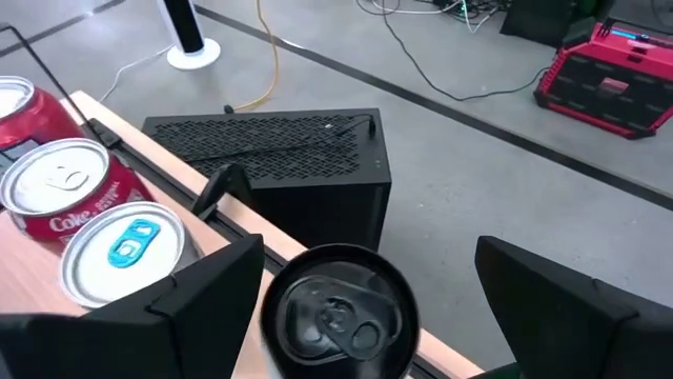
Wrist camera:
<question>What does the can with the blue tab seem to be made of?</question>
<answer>Metal, likely aluminum</answer>
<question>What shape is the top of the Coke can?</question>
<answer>The top of the Coke can is round.</answer>
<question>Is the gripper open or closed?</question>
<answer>It's open</answer>
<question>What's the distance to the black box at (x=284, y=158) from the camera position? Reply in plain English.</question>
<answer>I'd estimate 0.78 m.</answer>
